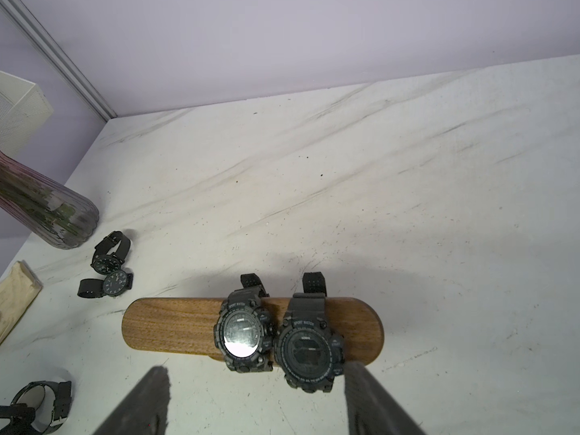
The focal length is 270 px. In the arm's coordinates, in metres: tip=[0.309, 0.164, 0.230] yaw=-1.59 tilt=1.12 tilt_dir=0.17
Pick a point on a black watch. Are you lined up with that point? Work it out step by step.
Black watch: at (106, 264)
Where the gripper would land if it went straight down: (333, 414)
Gap right in the image ≈ -0.326 m
Gap up in the image ≈ 0.189 m
Image right, in the arm's axes = (cos(yaw), sin(yaw)) = (cos(-1.59), sin(-1.59)) = (-0.019, -1.000)
Image up, in the arm's axes = (-sin(yaw), cos(yaw)) = (1.000, -0.019)
Move = gap right × image right + gap up × image up = -0.326 × (-0.019, -1.000) + 0.189 × (1.000, -0.019) = (0.195, 0.322) m
Goal = tip + move = (0.309, 0.164) + (0.195, 0.322) = (0.504, 0.486) m
Distance to move = √(0.195² + 0.322²) = 0.376 m
Lined up (within 0.02 m)? 0.376 ≥ 0.02, so no
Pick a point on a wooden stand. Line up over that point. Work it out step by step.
Wooden stand: at (162, 324)
Where the gripper would land if it went straight down: (333, 414)
Gap right in the image ≈ -0.146 m
Gap up in the image ≈ 0.066 m
Image right, in the arm's axes = (cos(yaw), sin(yaw)) = (cos(-1.59), sin(-1.59)) = (-0.019, -1.000)
Image up, in the arm's axes = (-sin(yaw), cos(yaw)) = (1.000, -0.019)
Move = gap right × image right + gap up × image up = -0.146 × (-0.019, -1.000) + 0.066 × (1.000, -0.019) = (0.069, 0.145) m
Goal = tip + move = (0.309, 0.164) + (0.069, 0.145) = (0.378, 0.309) m
Distance to move = √(0.069² + 0.145²) = 0.161 m
Lined up to begin with (within 0.02 m)? 0.161 ≥ 0.02, so no
